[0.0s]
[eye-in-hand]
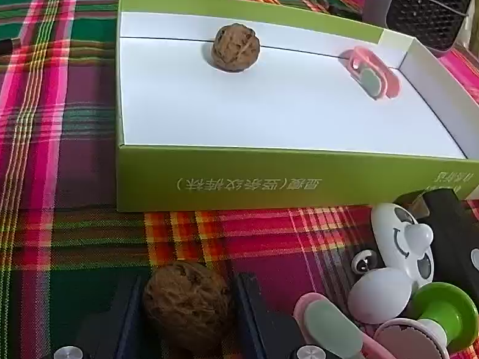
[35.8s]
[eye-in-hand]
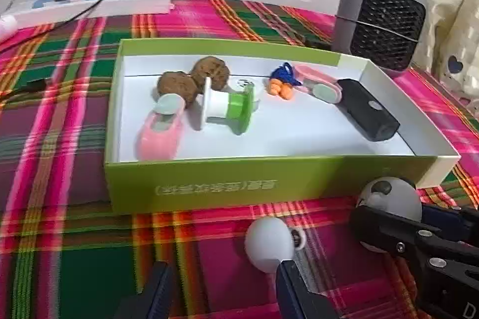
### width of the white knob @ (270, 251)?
Roughly 2.5 centimetres.

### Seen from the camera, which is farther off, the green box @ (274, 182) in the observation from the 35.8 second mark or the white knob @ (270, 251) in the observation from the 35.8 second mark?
Looks like the green box.

